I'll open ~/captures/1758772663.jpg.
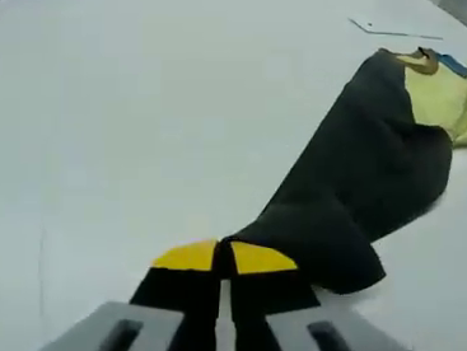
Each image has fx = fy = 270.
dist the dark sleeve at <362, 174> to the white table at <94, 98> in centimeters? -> 27 centimetres.
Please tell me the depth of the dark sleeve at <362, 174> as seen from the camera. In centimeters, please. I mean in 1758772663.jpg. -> 21 centimetres.
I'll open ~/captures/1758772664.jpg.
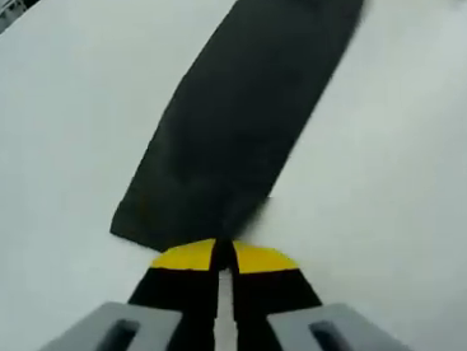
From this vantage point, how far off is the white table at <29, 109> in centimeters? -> 30 centimetres.
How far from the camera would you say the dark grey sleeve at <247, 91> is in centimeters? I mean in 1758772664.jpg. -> 19 centimetres.
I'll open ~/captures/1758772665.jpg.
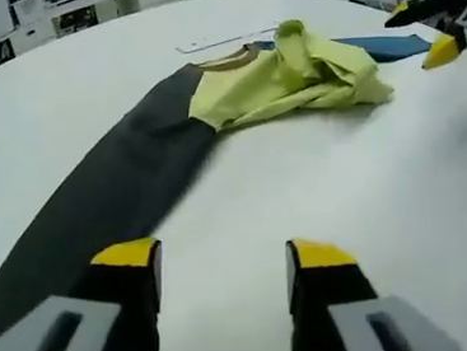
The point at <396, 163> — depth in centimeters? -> 24 centimetres.
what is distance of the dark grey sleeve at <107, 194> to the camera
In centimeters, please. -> 23 centimetres.
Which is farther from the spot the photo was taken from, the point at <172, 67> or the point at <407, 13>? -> The point at <172, 67>.
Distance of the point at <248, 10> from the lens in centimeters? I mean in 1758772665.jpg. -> 67 centimetres.
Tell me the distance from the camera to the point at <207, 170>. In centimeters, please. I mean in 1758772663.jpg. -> 22 centimetres.
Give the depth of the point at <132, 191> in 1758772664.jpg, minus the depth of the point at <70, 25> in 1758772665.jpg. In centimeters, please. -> -312 centimetres.
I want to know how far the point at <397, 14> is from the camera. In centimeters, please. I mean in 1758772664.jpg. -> 20 centimetres.
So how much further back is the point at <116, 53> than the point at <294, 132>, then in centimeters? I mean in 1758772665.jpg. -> 22 centimetres.
